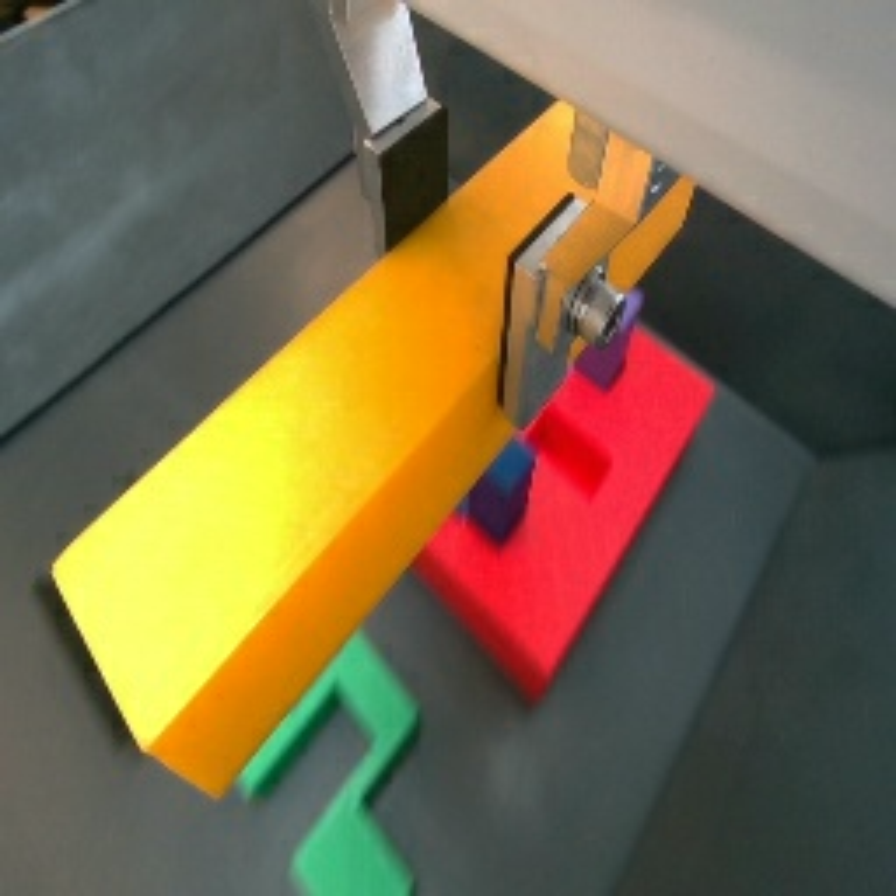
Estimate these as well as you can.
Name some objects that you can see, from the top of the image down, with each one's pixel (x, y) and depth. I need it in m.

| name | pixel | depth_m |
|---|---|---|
| purple block | [600, 365] | 0.424 |
| red board | [607, 460] | 0.416 |
| purple block | [498, 498] | 0.349 |
| green zigzag piece | [344, 855] | 0.324 |

